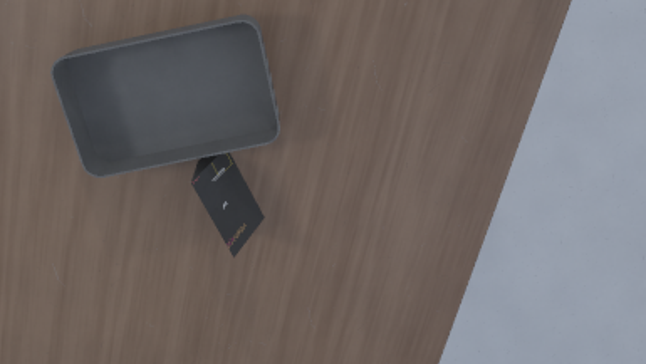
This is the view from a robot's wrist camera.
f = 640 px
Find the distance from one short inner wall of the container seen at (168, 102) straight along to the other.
Approximately 5.6 inches
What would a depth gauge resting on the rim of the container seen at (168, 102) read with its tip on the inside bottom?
Approximately 1.3 inches
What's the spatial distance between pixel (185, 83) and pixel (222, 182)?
Approximately 3.1 inches
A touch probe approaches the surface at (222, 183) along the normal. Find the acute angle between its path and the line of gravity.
Approximately 63°
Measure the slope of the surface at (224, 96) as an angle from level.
Approximately 0°
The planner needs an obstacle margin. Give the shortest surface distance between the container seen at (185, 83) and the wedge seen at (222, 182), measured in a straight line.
Approximately 0.2 inches
